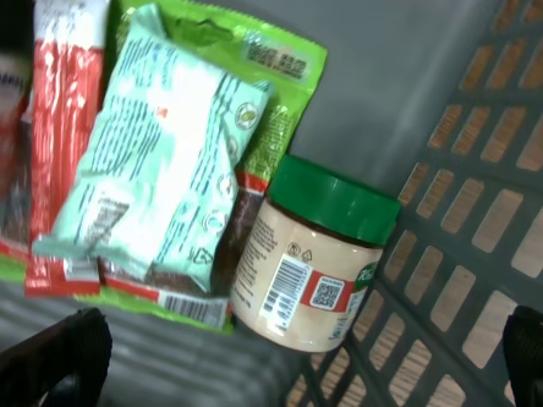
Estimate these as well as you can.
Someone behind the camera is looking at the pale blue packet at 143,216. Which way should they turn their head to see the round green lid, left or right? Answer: Right.
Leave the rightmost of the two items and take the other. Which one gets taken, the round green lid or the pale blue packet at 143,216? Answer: The pale blue packet.
